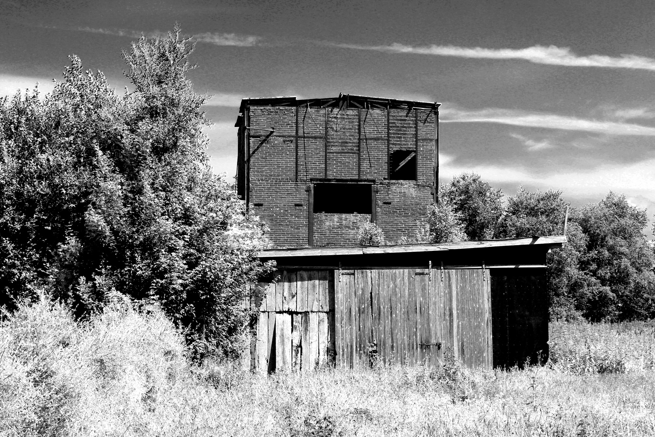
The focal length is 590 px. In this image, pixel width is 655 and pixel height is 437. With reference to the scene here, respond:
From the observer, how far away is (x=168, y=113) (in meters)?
15.3

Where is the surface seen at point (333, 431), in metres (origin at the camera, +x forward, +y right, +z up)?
(8.05, 0.09, -2.91)

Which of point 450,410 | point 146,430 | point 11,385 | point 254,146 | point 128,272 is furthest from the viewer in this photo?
point 254,146

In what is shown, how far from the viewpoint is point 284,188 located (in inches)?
1000

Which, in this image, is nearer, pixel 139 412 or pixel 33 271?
pixel 139 412

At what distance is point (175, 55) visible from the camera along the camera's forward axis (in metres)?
16.4

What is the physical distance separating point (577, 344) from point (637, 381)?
2729mm

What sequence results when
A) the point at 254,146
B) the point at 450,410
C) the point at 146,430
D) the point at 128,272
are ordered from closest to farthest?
1. the point at 146,430
2. the point at 450,410
3. the point at 128,272
4. the point at 254,146

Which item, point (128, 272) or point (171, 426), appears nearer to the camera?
point (171, 426)

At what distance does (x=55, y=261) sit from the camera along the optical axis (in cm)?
1390

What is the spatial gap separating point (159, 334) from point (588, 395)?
824 cm

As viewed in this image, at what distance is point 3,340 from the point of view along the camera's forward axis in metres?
6.75

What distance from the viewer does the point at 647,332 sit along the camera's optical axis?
21094mm

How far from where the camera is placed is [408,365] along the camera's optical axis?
1454cm

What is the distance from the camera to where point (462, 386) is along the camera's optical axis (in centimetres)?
1148

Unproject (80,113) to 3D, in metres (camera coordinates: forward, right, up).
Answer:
(15.70, -6.59, 2.81)

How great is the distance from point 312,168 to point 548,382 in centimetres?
1515

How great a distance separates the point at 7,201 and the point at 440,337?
1154 centimetres

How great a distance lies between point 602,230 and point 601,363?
30.4 metres

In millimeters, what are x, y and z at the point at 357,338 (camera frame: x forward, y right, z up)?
(14609, 753, -2987)

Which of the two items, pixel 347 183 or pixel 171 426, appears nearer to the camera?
pixel 171 426

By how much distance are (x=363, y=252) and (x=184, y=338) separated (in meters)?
4.68

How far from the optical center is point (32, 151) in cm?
1576
